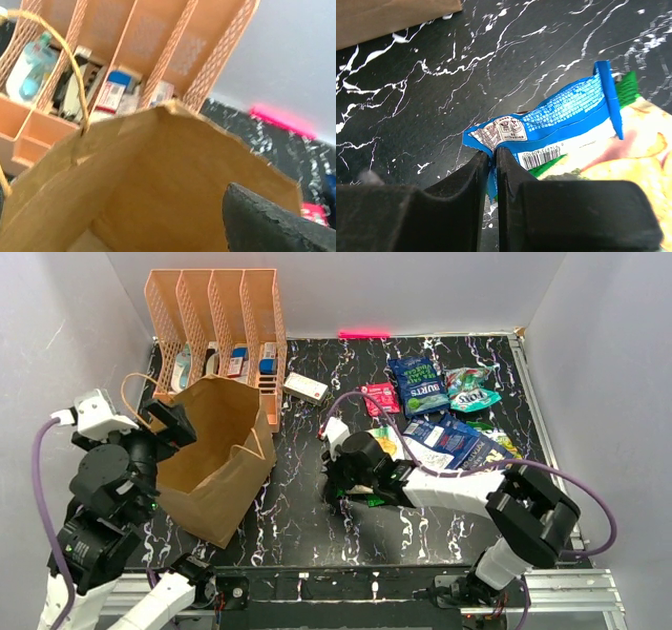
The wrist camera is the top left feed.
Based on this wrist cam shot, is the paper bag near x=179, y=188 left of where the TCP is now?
No.
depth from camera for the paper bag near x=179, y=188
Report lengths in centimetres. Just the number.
37.1
